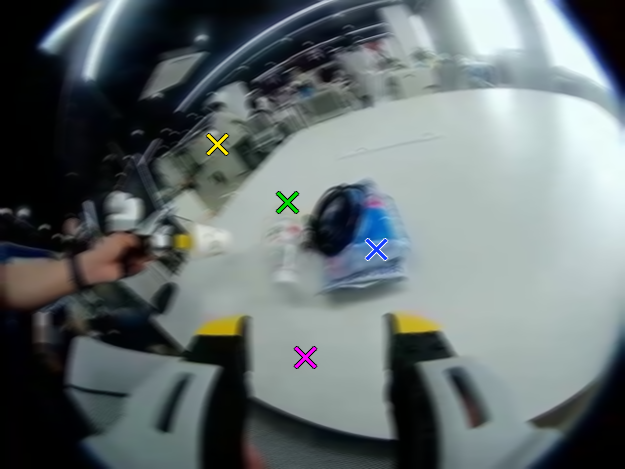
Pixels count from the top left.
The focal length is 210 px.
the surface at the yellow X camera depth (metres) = 4.399
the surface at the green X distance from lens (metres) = 0.493
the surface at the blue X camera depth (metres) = 0.225
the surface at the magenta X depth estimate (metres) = 0.200
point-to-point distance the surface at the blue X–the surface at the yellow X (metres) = 5.352
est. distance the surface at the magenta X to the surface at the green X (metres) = 0.365
